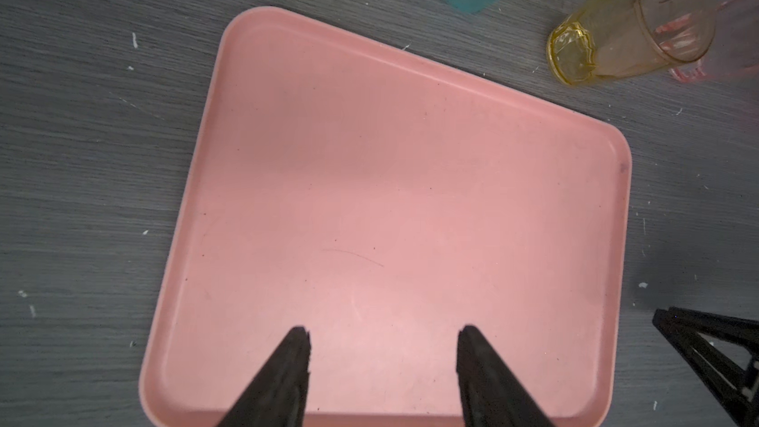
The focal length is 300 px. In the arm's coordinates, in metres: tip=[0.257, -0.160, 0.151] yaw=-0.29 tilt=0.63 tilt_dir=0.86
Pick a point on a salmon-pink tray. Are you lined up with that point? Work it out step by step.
Salmon-pink tray: at (404, 202)
Spot straight below the gripper: (325, 263)
Error right in the picture: about 0.063 m
Error up in the picture: about 0.043 m
Picture right, in the arm's axes = (cos(yaw), sin(yaw)) = (cos(-0.29), sin(-0.29)) = (0.958, -0.286)
Picture up, in the arm's axes = (-sin(yaw), cos(yaw)) = (0.286, 0.958)
Move = error right * picture right + error up * picture up = 0.063 * (0.958, -0.286) + 0.043 * (0.286, 0.958) = (0.073, 0.023) m
Goal = tip + move = (0.257, -0.160) + (0.073, 0.023) = (0.330, -0.137) m
Length of the move = sqrt(0.073^2 + 0.023^2) = 0.077 m
Lined up (within 0.02 m)? 0.077 >= 0.02, so no
